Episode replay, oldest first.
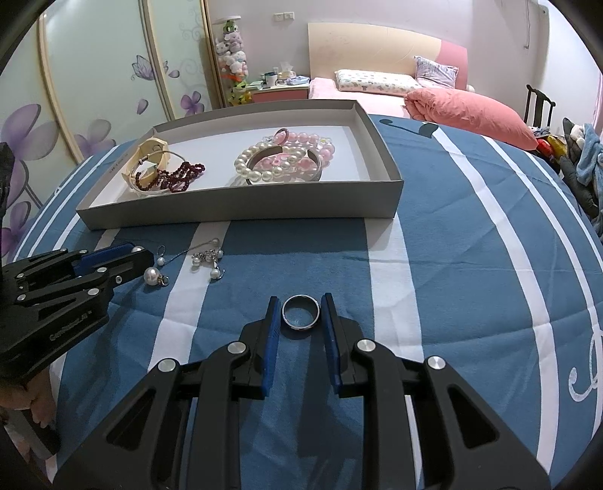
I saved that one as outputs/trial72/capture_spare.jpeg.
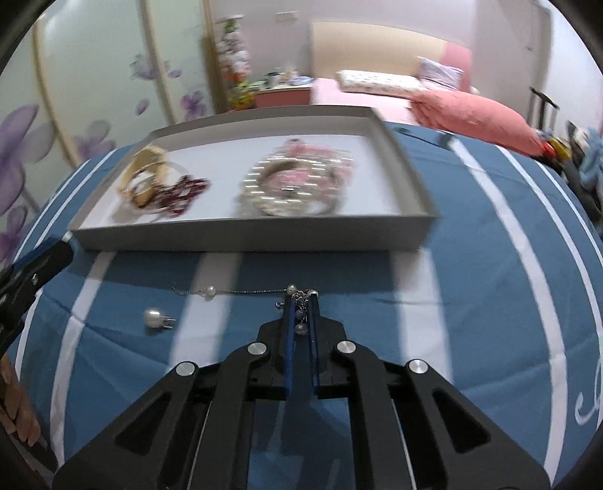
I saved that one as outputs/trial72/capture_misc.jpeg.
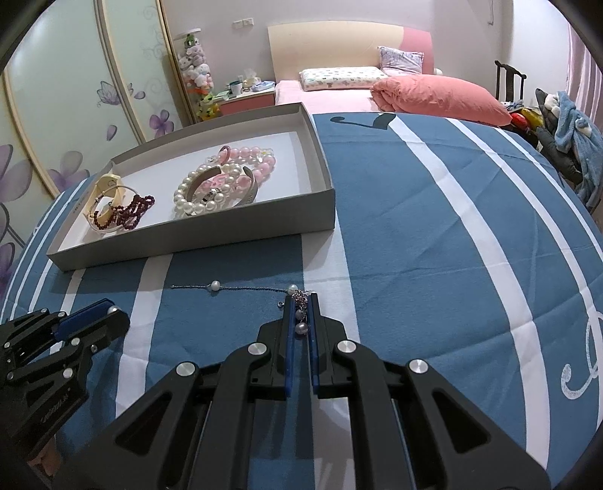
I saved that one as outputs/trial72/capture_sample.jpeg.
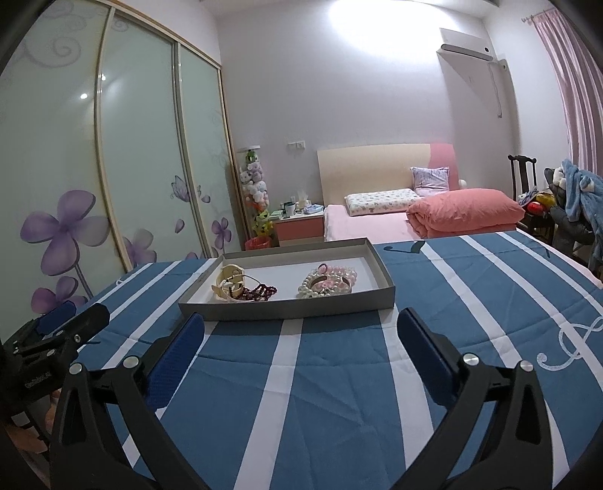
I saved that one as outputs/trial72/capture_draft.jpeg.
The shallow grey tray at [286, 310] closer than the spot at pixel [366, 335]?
no
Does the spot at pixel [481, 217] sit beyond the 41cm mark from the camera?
yes
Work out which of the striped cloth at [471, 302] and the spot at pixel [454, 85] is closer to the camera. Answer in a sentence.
Of the two, the striped cloth at [471, 302] and the spot at pixel [454, 85], the one nearest the camera is the striped cloth at [471, 302].
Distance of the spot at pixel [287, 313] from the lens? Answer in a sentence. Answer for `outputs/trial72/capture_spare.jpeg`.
The estimated depth of the spot at pixel [287, 313] from the camera is 12.8cm.
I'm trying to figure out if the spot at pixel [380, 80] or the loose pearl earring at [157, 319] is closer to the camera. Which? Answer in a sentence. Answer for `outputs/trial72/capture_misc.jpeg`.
Comparing the spot at pixel [380, 80] and the loose pearl earring at [157, 319], the smaller distance from the camera belongs to the loose pearl earring at [157, 319].
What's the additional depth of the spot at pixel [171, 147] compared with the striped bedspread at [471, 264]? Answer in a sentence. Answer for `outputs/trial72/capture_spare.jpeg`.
The extra depth of the spot at pixel [171, 147] over the striped bedspread at [471, 264] is 15.7cm.
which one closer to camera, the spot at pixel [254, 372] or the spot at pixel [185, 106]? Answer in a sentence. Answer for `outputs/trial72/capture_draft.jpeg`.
Looking at the spot at pixel [254, 372] and the spot at pixel [185, 106], what sits nearer the lens is the spot at pixel [254, 372].
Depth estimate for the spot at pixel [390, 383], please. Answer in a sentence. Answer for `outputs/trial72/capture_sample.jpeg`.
The z-distance from the camera to the spot at pixel [390, 383] is 6.4cm.
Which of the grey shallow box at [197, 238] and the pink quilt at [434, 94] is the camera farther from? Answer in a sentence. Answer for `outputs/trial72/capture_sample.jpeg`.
Out of the grey shallow box at [197, 238] and the pink quilt at [434, 94], the one further from the camera is the pink quilt.
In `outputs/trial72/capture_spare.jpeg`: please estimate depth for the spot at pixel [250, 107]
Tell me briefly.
The depth of the spot at pixel [250, 107] is 28.6cm.
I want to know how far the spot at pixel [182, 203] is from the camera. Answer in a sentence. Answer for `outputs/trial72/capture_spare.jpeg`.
The spot at pixel [182, 203] has a depth from the camera of 15.9cm.
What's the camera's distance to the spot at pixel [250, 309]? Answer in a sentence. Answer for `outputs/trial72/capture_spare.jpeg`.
The estimated depth of the spot at pixel [250, 309] from the camera is 13.0cm.
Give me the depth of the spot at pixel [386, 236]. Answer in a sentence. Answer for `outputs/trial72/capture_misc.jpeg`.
The camera sees the spot at pixel [386, 236] at a depth of 13.6cm.
